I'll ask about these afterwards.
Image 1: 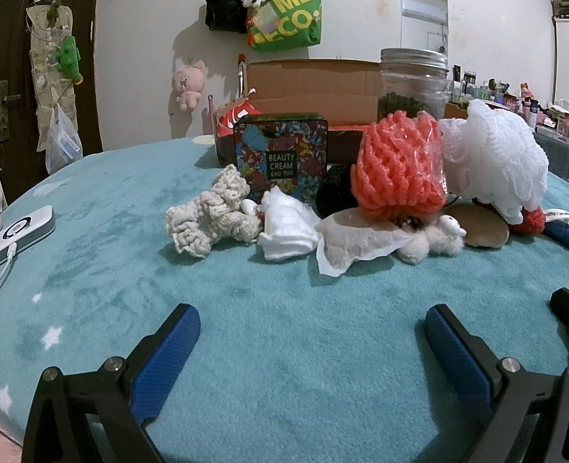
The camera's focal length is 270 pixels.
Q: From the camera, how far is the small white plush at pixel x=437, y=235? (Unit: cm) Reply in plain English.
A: It's about 14.0 centimeters away.
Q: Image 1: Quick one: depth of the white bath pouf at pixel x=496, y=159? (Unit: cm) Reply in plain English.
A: It's roughly 11.9 centimeters from the lens.
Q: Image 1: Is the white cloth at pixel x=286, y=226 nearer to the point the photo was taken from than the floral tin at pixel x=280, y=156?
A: Yep.
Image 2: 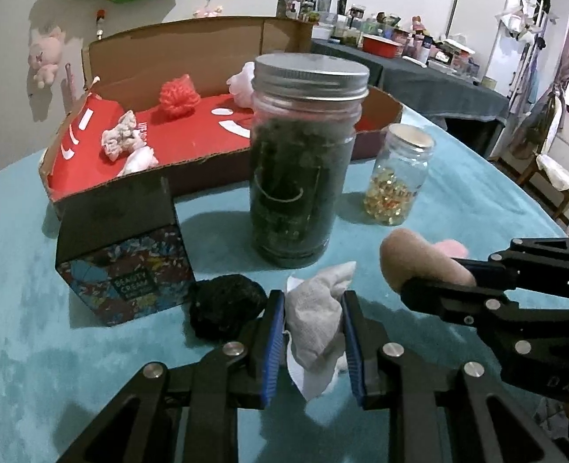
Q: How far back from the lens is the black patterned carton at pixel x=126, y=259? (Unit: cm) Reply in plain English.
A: Close to 11.3 centimeters.
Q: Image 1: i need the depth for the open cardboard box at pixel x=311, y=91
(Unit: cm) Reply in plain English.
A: The camera is 47.7 centimeters from the open cardboard box at pixel x=311, y=91.
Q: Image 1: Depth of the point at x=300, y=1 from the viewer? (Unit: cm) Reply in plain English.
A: 84.2 centimeters or so.
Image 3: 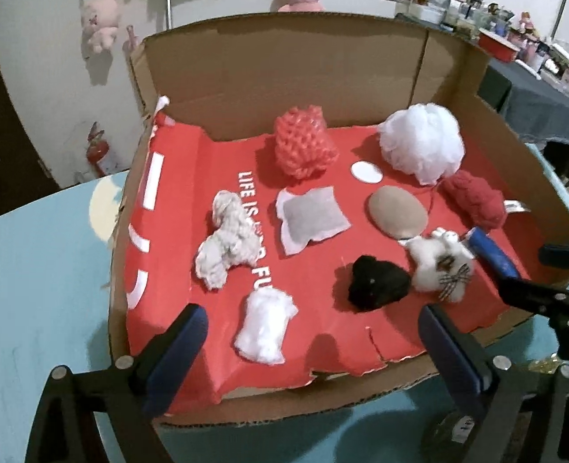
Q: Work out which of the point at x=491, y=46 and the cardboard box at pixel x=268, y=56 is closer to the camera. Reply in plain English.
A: The cardboard box at pixel x=268, y=56, by the look of it.
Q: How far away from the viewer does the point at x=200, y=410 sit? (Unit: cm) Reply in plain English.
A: It's about 12.7 centimeters away.
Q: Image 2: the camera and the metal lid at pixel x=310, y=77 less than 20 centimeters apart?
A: Yep.
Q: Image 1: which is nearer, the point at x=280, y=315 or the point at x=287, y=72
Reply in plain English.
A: The point at x=280, y=315 is closest.
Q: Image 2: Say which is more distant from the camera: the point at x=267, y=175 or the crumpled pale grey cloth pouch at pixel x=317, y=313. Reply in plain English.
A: The more distant is the point at x=267, y=175.
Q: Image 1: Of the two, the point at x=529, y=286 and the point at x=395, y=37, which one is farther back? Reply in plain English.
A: The point at x=395, y=37, it's more distant.
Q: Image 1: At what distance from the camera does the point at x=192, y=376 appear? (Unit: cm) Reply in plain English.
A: 8.7 centimeters.
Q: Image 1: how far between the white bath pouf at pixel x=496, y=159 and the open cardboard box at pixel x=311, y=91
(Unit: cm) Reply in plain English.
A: Best guess: 43.2 centimeters.
